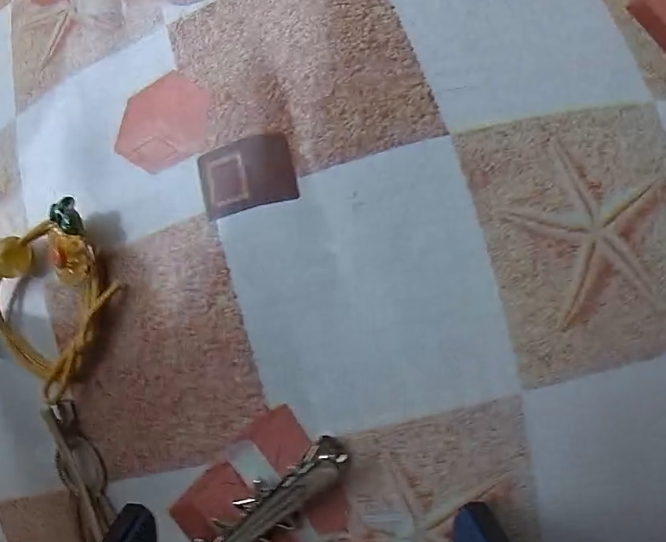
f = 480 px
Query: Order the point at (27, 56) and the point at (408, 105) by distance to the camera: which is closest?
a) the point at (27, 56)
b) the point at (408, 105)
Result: b
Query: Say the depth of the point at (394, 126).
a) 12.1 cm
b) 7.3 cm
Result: a
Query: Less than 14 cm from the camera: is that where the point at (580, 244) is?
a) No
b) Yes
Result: b
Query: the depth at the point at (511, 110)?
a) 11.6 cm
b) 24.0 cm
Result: a
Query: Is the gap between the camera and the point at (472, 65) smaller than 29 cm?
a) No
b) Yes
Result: b
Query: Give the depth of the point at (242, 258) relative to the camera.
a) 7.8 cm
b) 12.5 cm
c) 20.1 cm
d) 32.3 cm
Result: b
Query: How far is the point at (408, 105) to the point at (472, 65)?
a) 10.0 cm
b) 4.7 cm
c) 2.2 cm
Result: c
